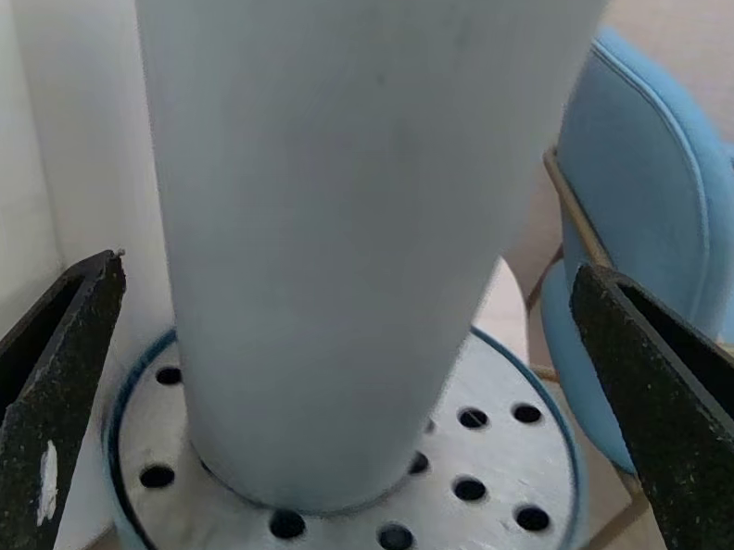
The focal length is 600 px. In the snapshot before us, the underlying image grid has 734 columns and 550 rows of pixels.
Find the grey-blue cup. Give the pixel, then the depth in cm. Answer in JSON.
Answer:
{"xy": [349, 233], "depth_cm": 9.1}

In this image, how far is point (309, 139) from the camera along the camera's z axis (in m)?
0.082

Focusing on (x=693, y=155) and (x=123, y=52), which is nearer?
(x=123, y=52)

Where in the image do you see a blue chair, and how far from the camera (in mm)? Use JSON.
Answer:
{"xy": [654, 213], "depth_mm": 612}

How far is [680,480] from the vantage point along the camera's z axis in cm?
9.0

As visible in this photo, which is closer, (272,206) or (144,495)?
(272,206)

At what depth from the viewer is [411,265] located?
97 mm

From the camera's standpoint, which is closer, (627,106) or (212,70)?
(212,70)

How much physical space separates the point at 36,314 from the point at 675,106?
595 mm

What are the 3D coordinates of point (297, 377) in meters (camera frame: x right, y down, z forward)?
(-0.013, 0.019, 0.109)

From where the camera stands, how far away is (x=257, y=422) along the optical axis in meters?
0.119

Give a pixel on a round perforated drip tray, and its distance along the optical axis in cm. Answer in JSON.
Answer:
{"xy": [498, 473], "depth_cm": 15.3}

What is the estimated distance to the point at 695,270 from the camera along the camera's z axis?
572 millimetres

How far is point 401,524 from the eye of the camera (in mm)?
137

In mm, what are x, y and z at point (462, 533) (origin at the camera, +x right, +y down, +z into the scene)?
(21, 58, 137)

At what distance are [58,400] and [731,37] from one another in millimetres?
1148

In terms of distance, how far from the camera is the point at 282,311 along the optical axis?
0.101 m

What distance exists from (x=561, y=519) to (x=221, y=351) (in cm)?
8.9

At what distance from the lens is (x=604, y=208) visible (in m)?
0.741

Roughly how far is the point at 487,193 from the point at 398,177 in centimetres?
1.7
